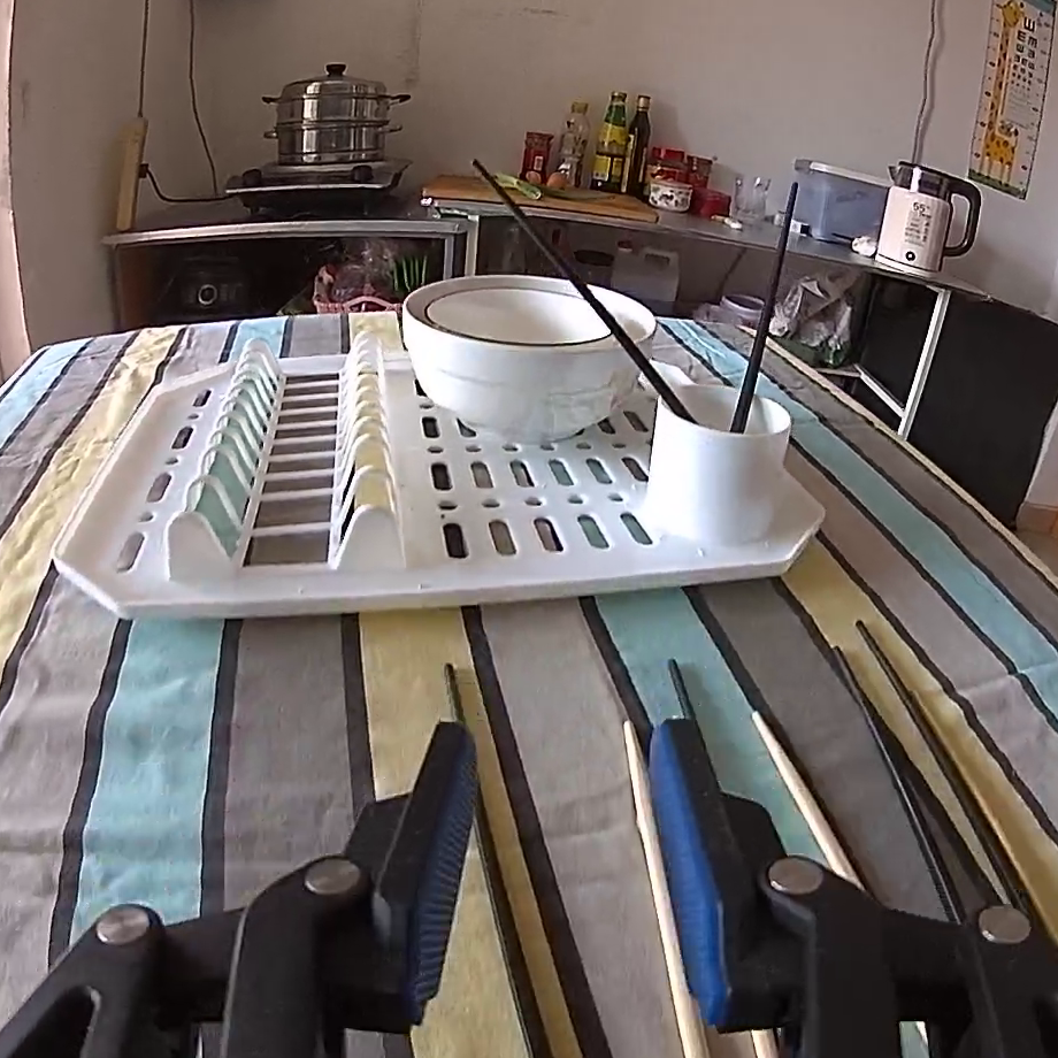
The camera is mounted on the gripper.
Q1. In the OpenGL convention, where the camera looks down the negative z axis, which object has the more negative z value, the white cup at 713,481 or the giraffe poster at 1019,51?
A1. The giraffe poster

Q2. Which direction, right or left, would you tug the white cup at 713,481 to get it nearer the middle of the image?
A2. Left

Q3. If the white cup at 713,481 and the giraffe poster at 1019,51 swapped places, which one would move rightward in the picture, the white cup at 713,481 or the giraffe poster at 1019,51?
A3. The white cup

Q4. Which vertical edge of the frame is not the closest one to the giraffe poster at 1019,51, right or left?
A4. Left

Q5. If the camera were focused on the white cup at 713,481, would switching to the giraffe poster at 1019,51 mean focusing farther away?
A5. Yes

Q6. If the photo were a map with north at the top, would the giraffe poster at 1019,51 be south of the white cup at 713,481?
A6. No

